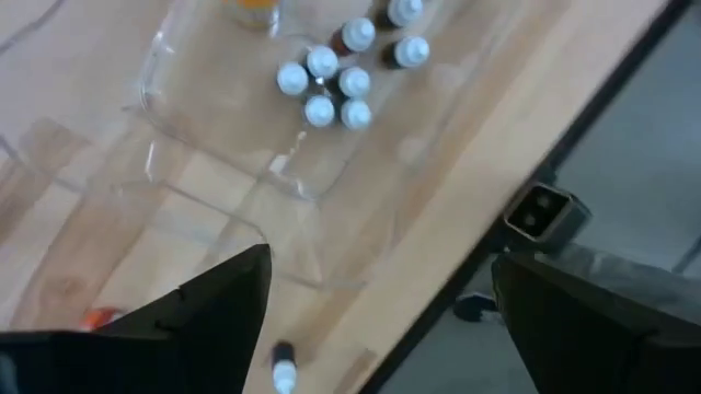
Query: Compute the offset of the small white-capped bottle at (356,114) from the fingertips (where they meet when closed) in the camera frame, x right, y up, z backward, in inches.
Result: (-0.3, 2.8, -4.2)
